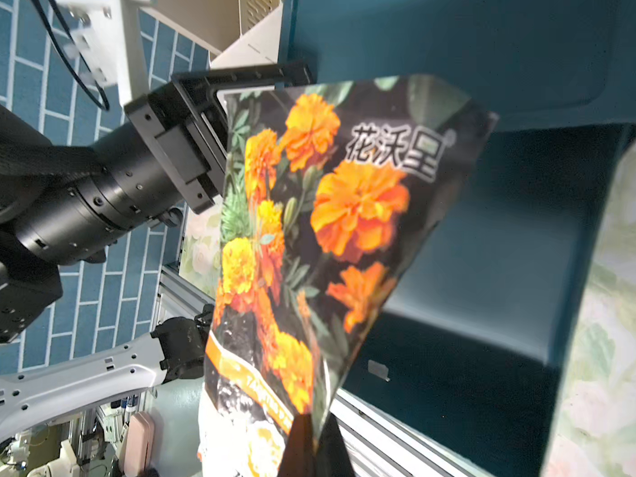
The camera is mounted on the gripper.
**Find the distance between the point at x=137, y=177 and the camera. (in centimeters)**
18.2cm.

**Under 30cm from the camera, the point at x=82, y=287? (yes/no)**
No.

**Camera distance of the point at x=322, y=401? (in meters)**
0.080m.

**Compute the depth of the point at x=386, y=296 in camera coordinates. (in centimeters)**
7.5cm.

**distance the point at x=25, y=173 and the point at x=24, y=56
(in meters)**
0.524m.

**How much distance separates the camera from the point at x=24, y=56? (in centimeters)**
49.1cm.

